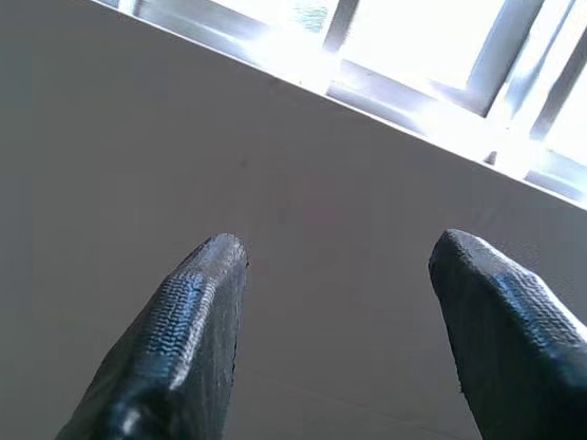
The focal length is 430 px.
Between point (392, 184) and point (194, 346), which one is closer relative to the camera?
point (194, 346)

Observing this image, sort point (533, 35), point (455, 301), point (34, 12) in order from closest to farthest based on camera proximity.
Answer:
point (455, 301)
point (34, 12)
point (533, 35)

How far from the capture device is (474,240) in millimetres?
90

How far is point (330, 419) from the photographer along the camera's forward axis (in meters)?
0.33

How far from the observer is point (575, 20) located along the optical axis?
33.5cm

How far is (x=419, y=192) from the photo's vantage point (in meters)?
0.28

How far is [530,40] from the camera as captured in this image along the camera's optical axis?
0.35 metres

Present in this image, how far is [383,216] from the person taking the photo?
28.4 centimetres

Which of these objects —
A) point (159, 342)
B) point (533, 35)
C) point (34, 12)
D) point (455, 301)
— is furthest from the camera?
point (533, 35)

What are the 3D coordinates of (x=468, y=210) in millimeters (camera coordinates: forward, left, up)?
(280, -115, 6)

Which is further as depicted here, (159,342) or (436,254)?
(436,254)

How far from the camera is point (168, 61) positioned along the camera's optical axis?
27.0 cm

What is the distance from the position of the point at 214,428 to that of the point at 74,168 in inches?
10.80

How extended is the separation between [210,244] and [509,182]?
24.1 cm

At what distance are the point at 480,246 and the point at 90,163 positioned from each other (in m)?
0.28

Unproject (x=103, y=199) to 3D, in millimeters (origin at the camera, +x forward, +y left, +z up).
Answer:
(301, 132, 14)

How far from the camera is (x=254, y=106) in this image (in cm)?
27.2

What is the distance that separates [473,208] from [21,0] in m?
0.32

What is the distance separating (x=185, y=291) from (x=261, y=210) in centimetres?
22.2

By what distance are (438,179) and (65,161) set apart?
0.25m

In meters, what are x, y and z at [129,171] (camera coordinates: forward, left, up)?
(0.293, 0.112, 0.033)

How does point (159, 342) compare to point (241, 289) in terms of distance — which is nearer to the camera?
point (159, 342)

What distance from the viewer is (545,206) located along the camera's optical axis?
0.907ft
